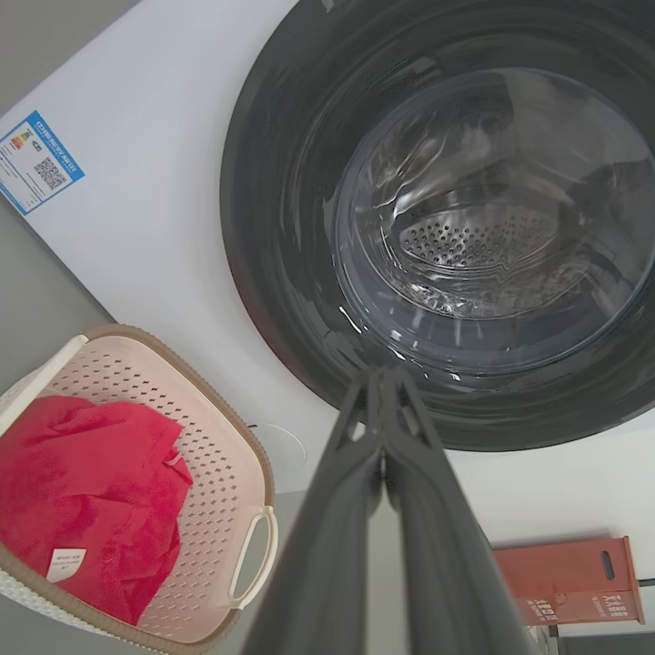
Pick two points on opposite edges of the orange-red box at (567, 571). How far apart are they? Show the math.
Physical size ≈ 23.4 cm
Endpoints: (565, 543), (572, 622)
Size in pixels = √((572 − 565)² + (622 − 543)²) = 79 px
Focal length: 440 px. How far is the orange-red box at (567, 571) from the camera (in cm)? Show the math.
Distance from the camera = focal length × physical size / size in pixels = 440 × 23.4 / 79 = 130.3 cm
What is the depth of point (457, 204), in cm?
42.4
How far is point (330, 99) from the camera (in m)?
0.347
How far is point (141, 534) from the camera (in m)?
0.439
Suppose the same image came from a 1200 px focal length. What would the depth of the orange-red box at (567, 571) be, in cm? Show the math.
Distance from the camera = focal length × physical size / size in pixels = 1200 × 23.4 / 79 = 355.4 cm
